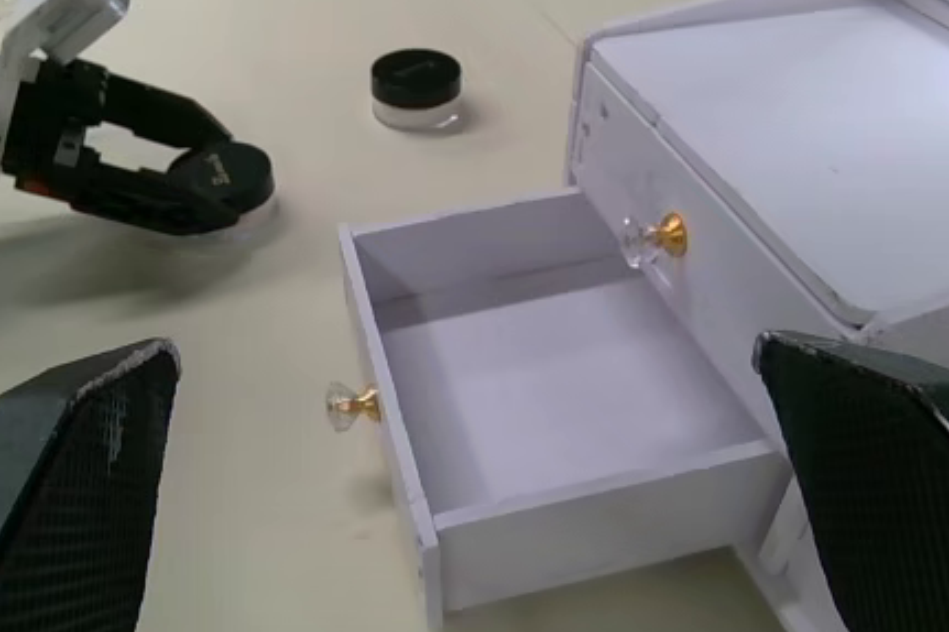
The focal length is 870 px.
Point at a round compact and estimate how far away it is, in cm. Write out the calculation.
Location: (415, 82)
Edge pixels: (373, 90), (461, 90)
Apparent size = 461 - 373 = 88 px
Physical size ≈ 5.2 cm
Distance from the camera = focal length * physical size / apparent size = 870 * 5.2 / 88 = 51.4 cm
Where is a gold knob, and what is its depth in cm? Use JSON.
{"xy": [344, 404], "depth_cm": 30.6}
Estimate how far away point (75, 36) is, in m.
0.371
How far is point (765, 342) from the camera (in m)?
0.101
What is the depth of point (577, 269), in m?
0.382
